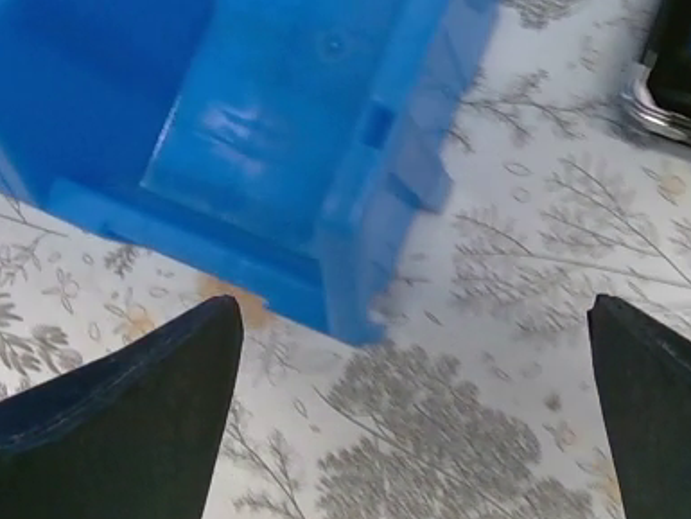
**Question:** Which side of the image centre has room free of the blue plastic bin at (x=201, y=40), left or right?
**Answer:** right

**Question:** If you stood in front of the camera looking at it, would the blue plastic bin at (x=201, y=40) be on your right?
**Answer:** yes

